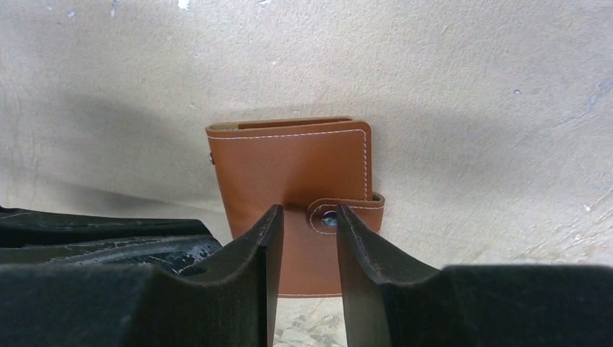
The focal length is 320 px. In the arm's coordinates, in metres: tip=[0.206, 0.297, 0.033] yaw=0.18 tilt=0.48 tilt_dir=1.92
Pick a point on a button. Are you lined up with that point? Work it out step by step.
Button: at (329, 217)
Where the gripper would land: (312, 196)
Offset right in the image ≈ 0.009 m
Offset up in the image ≈ -0.011 m
Image right, in the arm's axes = (cos(yaw), sin(yaw)) = (cos(0.18), sin(0.18)) = (0.984, 0.179)
Image up, in the arm's axes = (-sin(yaw), cos(yaw)) = (-0.179, 0.984)
Move = offset right × image right + offset up × image up = 0.009 × (0.984, 0.179) + (-0.011) × (-0.179, 0.984) = (0.011, -0.009) m
New position = tip + move = (0.206, 0.297) + (0.011, -0.009) = (0.217, 0.288) m
Length of the move = √(0.011² + (-0.009)²) = 0.014 m
Lined up (within 0.02 m)? 0.014 < 0.02, so yes
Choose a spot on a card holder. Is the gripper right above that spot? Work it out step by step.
Card holder: at (296, 166)
Where the gripper would land: (312, 196)
Offset right in the image ≈ -0.007 m
Offset up in the image ≈ 0.017 m
Image right, in the arm's axes = (cos(yaw), sin(yaw)) = (cos(0.18), sin(0.18)) = (0.984, 0.179)
Image up, in the arm's axes = (-sin(yaw), cos(yaw)) = (-0.179, 0.984)
Move = offset right × image right + offset up × image up = -0.007 × (0.984, 0.179) + 0.017 × (-0.179, 0.984) = (-0.010, 0.015) m
New position = tip + move = (0.206, 0.297) + (-0.010, 0.015) = (0.196, 0.312) m
Length of the move = √((-0.010)² + 0.015²) = 0.018 m
Lined up (within 0.02 m)? 0.018 < 0.02, so yes
